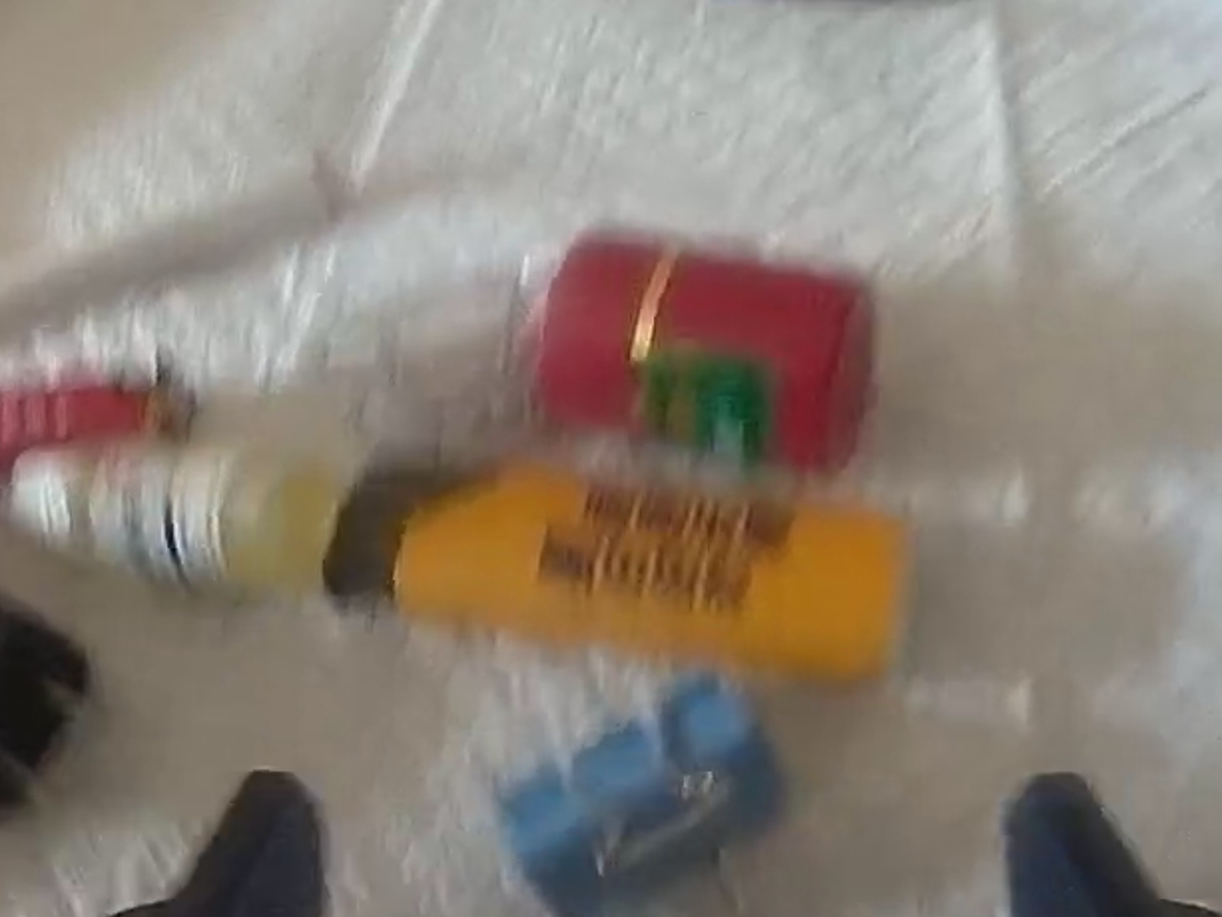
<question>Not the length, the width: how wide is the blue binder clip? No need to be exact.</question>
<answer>Roughly 2cm.</answer>
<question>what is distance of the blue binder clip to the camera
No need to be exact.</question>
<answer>That's 14cm.</answer>
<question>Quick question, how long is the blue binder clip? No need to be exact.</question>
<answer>It measures roughly 3cm.</answer>
